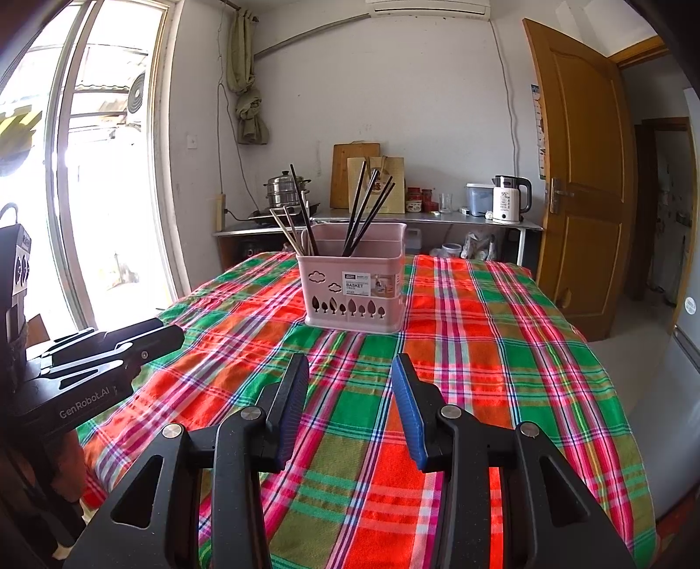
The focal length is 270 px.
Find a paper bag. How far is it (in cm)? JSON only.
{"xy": [390, 166], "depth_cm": 133.2}
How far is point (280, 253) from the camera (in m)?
0.802
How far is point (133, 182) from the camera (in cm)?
114.9
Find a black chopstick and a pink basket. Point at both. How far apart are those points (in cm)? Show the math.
Black chopstick: at (314, 250), depth: about 39.8 cm
Pink basket: at (355, 293), depth: about 36.9 cm
Difference in the image plane: about 8.9 cm
Depth difference = 39.8 - 36.9 = 2.9 cm
Distance = sqrt(difference in the image plane^2 + depth difference^2) = sqrt(8.9^2 + 2.9^2) = 9.4 cm
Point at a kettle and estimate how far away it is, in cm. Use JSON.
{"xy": [506, 186], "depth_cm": 106.1}
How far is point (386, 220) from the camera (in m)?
1.274
